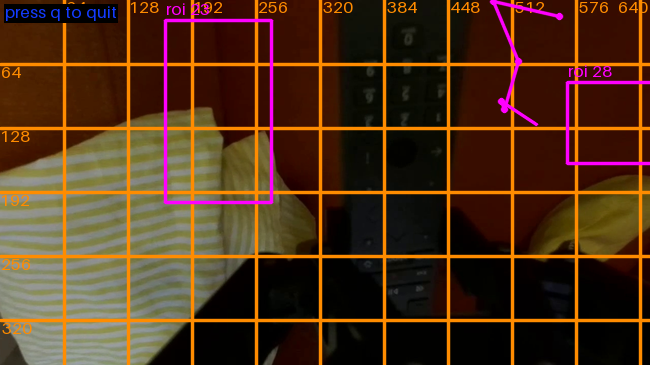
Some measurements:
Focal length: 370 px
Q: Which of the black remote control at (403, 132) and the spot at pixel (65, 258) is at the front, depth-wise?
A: the black remote control at (403, 132)
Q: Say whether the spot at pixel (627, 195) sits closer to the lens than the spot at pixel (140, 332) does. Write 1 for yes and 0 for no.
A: 0
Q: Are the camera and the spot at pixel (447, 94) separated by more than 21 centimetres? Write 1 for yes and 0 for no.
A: 0
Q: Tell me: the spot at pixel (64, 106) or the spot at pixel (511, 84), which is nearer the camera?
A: the spot at pixel (64, 106)
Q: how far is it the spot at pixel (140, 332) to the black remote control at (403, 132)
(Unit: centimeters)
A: about 20.2 centimetres
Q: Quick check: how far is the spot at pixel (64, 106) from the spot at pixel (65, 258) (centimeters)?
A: about 7.7 centimetres
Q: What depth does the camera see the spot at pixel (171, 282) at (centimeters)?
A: about 22.0 centimetres
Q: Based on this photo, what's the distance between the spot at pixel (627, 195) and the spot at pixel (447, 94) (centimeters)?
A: about 40.9 centimetres
